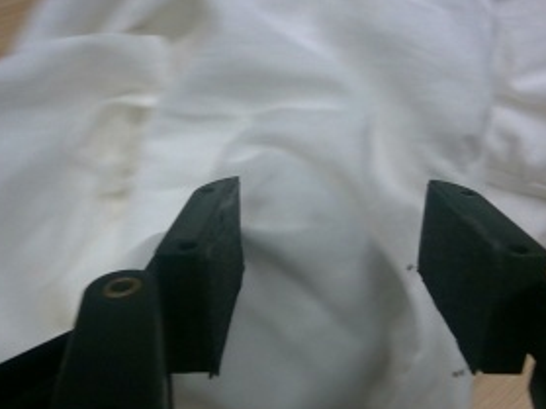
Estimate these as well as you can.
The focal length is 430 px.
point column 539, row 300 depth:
7.2 centimeters
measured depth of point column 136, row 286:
7.1 centimeters
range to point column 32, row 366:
6.8 centimeters
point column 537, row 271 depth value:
7.1 centimeters
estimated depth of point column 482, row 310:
7.8 centimeters
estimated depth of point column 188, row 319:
7.9 centimeters
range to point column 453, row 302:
8.9 centimeters
